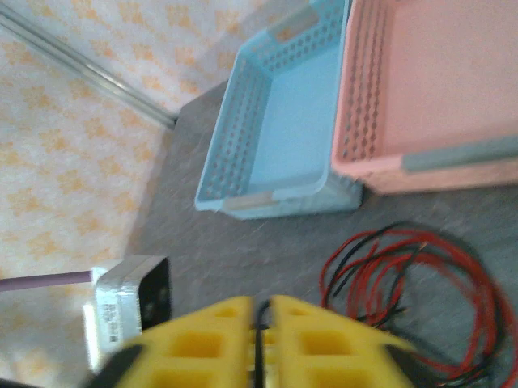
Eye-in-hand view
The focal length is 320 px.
Question: If someone slid the grey strip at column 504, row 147 farther out on the gripper's same side, would it move right or left as seen by the camera?
Answer: Right

Question: If the wrist camera were remounted upside down, on which side of the gripper would the grey strip show up in its photos, right or left?
Answer: Left

Question: Suppose a robot must pull the pink basket at column 426, row 116, not push it, so it lines up with the image centre. Which side of the pink basket at column 426, row 116 should the gripper hold, right or left?
Answer: Left

